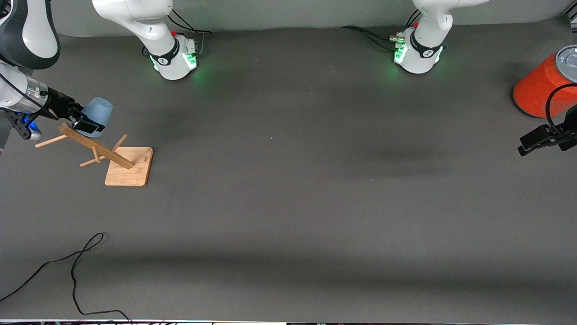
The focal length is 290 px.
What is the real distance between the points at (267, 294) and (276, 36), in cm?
105.4
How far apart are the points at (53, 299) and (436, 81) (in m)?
1.62
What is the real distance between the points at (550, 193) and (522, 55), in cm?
60.1
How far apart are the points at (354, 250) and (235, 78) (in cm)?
83.6
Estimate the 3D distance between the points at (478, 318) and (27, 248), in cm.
153.0
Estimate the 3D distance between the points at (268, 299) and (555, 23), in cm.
164.2
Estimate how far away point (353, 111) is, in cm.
117.8
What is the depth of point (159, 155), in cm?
114.5
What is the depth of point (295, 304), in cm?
94.5
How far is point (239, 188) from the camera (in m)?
1.09
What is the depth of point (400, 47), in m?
1.23
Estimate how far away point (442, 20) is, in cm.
98.3
